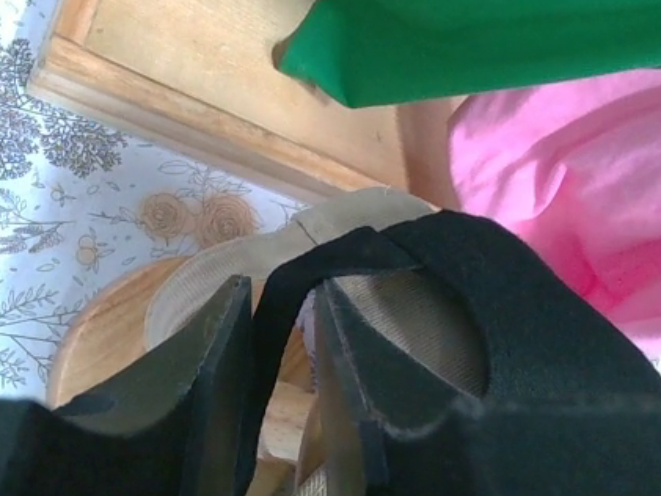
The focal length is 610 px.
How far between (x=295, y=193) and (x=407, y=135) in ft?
0.41

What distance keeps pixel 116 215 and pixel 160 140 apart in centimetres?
5.0

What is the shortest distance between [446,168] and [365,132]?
0.07 metres

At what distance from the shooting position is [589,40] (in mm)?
289

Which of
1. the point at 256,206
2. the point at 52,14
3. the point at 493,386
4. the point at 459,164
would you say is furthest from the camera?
the point at 459,164

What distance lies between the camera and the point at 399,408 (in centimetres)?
7.3

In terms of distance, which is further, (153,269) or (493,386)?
(153,269)

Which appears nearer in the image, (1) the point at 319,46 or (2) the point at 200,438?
(2) the point at 200,438

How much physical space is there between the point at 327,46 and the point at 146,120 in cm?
15.7

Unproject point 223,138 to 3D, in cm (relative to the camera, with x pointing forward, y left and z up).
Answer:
(33.1, 5.9, 6.0)

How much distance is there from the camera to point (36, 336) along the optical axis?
310 millimetres

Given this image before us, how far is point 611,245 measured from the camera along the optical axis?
1.425ft

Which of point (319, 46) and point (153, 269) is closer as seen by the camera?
point (153, 269)

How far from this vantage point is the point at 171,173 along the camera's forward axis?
364 millimetres

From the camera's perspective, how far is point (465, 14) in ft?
1.09

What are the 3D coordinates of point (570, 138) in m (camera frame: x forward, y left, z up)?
(0.410, -0.159, 0.073)

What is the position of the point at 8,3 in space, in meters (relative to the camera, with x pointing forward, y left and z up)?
(0.313, 0.176, 0.133)

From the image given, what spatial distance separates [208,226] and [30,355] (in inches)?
4.88

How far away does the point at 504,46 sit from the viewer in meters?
0.33

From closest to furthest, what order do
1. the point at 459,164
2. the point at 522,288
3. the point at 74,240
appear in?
the point at 522,288 < the point at 74,240 < the point at 459,164

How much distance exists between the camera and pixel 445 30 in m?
0.36

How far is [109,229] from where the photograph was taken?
338 mm

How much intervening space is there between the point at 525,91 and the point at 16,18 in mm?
308
